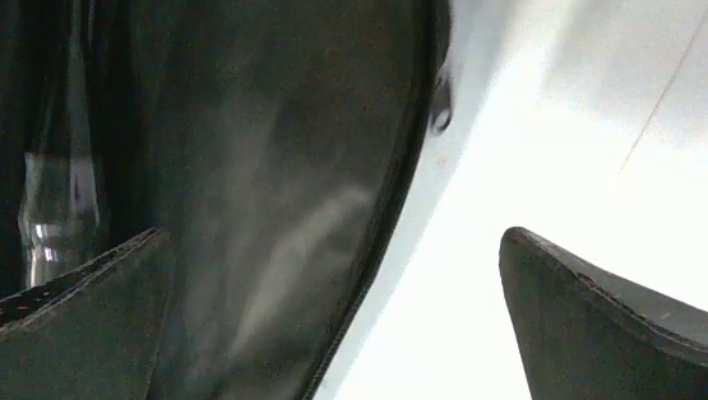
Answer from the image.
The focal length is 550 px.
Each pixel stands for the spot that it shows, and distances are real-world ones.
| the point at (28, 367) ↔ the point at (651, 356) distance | 0.09 metres |
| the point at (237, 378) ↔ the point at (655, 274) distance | 0.16 metres |
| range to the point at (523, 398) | 0.20 metres |
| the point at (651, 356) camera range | 0.08 metres |
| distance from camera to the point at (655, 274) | 0.19 metres |
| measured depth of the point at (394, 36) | 0.20 metres |
